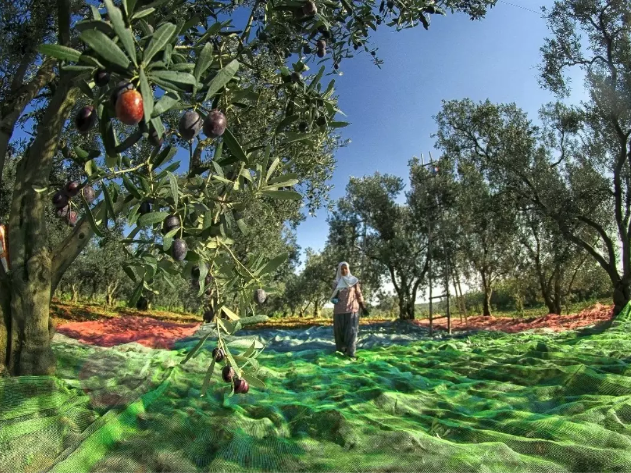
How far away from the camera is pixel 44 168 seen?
3553mm

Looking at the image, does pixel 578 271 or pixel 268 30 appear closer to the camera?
pixel 268 30

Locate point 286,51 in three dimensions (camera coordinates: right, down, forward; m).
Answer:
(-0.24, -1.56, 3.38)

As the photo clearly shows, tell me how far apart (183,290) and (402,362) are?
32753 mm

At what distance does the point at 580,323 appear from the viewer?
12231 millimetres

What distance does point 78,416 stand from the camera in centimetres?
283

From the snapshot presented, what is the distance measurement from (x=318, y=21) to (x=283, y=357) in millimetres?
5948

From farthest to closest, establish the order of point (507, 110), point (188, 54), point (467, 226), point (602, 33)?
point (467, 226) → point (507, 110) → point (602, 33) → point (188, 54)

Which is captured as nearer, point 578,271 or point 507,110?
point 507,110

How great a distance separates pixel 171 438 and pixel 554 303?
22016mm

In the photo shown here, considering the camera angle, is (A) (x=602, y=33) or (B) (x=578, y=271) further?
(B) (x=578, y=271)

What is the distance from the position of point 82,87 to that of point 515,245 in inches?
898

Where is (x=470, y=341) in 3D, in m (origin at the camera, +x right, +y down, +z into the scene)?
(3.44, 2.34, 8.86)

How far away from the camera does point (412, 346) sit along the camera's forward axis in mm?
8737

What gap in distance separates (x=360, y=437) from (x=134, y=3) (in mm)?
2611

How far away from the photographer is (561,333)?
9.57 metres

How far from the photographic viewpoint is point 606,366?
448 cm

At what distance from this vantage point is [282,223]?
645 inches

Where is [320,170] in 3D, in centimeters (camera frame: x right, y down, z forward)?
(12, -166, 1003)

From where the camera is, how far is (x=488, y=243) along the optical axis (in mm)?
21057

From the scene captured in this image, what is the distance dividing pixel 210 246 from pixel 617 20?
14826 millimetres

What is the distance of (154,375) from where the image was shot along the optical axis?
4207 mm

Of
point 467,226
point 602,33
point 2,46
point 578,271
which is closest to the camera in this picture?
point 2,46
